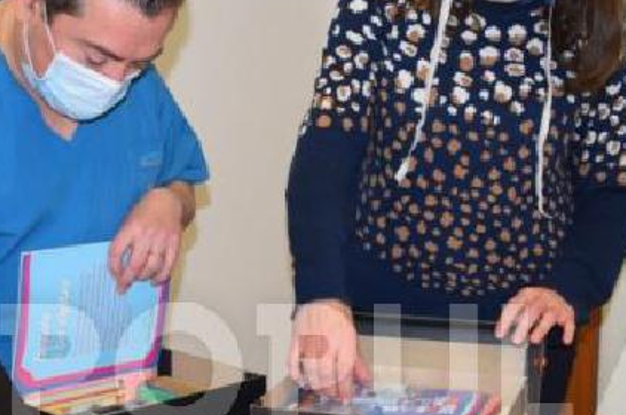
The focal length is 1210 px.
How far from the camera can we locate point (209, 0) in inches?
113

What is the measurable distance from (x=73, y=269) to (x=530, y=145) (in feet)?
1.92

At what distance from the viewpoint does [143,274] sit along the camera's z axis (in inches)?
48.2

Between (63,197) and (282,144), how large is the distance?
6.21ft

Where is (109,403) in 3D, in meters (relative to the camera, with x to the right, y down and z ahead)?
(-0.18, 0.17, 1.07)

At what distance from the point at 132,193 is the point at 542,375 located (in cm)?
49

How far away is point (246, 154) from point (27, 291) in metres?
1.94

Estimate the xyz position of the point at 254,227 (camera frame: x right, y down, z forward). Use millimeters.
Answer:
(-151, 51, 3101)

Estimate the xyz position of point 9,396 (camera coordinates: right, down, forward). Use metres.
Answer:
(-0.24, 0.15, 0.94)

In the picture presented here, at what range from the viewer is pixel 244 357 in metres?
3.16

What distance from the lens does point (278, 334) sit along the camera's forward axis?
2.89 metres

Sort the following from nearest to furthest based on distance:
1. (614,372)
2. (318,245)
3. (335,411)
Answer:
(335,411)
(318,245)
(614,372)

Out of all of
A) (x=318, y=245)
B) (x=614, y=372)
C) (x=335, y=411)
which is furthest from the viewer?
(x=614, y=372)

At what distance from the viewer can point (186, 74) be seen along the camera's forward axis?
9.39 ft

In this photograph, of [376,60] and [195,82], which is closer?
[376,60]

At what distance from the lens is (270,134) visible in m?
3.11

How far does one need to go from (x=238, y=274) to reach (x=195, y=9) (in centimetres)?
69

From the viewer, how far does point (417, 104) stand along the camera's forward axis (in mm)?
1426

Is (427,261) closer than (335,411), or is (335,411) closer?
(335,411)

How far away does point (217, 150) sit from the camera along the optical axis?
9.77 ft

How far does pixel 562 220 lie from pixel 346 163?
0.97 ft

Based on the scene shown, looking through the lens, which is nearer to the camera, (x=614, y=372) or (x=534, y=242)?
(x=534, y=242)

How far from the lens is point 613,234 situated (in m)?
1.48
